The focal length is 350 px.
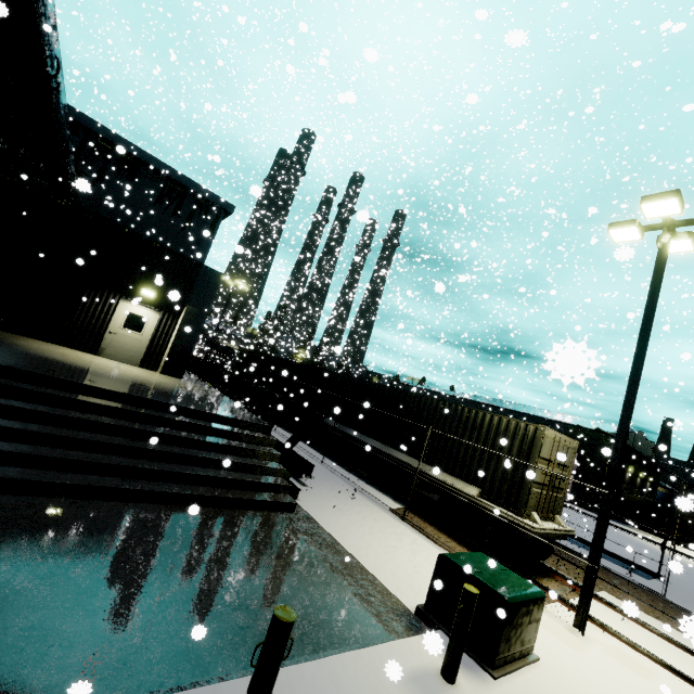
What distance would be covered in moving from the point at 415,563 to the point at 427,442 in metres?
4.94

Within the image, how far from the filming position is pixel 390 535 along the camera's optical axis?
382 inches

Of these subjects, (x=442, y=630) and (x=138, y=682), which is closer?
(x=138, y=682)

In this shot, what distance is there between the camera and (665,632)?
29.5ft

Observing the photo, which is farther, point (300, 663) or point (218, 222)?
point (218, 222)

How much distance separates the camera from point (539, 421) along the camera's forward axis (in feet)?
132

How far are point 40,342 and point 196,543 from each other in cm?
1078

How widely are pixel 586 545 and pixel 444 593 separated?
1890cm

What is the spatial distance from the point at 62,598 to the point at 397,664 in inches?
151

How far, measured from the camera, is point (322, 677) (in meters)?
3.98

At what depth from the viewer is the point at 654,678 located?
652 centimetres

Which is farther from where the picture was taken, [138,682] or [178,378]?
[178,378]

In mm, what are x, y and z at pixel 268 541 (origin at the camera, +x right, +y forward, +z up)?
(-1543, 6809, -3819)

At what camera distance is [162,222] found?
93.5ft

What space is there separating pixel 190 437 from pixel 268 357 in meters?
17.5

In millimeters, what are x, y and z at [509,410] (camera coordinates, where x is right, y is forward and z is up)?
(20220, 43281, -7912)

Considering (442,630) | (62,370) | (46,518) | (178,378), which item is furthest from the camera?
(178,378)

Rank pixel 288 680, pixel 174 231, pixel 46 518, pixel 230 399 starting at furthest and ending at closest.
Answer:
pixel 174 231 > pixel 230 399 > pixel 46 518 > pixel 288 680

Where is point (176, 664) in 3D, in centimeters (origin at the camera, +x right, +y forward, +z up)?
(-178, 361, -330)

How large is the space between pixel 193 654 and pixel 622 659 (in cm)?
818

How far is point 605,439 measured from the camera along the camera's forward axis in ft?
114

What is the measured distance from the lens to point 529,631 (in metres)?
5.66

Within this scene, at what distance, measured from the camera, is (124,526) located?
18.7ft
